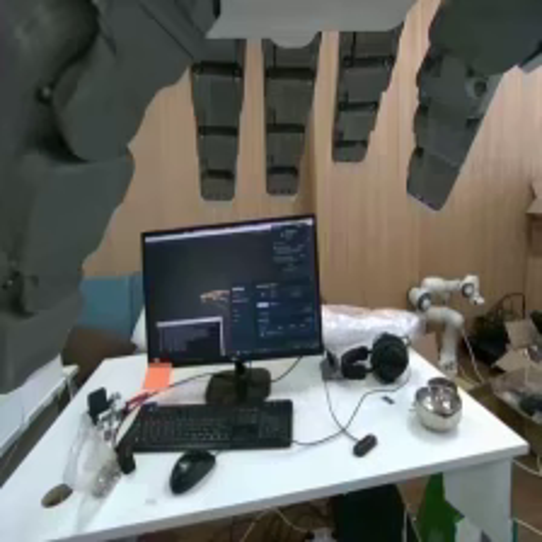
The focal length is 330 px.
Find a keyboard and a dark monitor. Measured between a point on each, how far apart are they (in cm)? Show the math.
Keyboard: pixel (264, 427), depth ≈ 85.4 cm
Dark monitor: pixel (240, 291), depth ≈ 102.2 cm
Difference in the image plane ≈ 26.7 cm
Depth difference = 102.2 - 85.4 = 16.8 cm
Total distance = √(difference in the image plane² + depth difference²) = √(26.7² + 16.8²) = 31.5 cm
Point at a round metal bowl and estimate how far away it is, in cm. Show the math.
Position in the image: (439, 410)
Opposite edges: (417, 410), (460, 410)
Size in the image = 460 - 417 = 43 px
Actual size ≈ 10.3 cm
Depth = focal length · actual size / size in the image = 330 · 10.3 / 43 = 79.0 cm
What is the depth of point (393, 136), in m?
2.72
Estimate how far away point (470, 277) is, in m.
2.74
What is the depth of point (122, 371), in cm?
125.5
